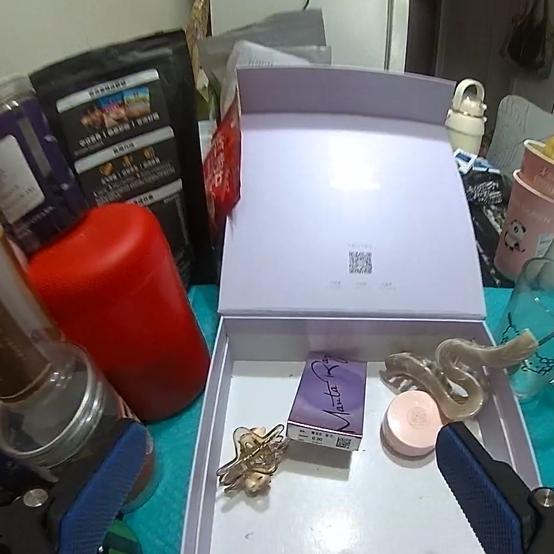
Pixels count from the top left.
Q1. which way does the lavender box at (x=326, y=414) need to move to get to the round pink compact? left or right?
A. left
B. right
A1. B.

Q2. Getting the lavender box at (x=326, y=414) to the red canister means moving it which way on screen, right or left?
A. left
B. right
A2. A.

Q3. So the gripper opens to 1 in. Is the lavender box at (x=326, y=414) narrow enough for it?
A. No
B. Yes
A3. A.

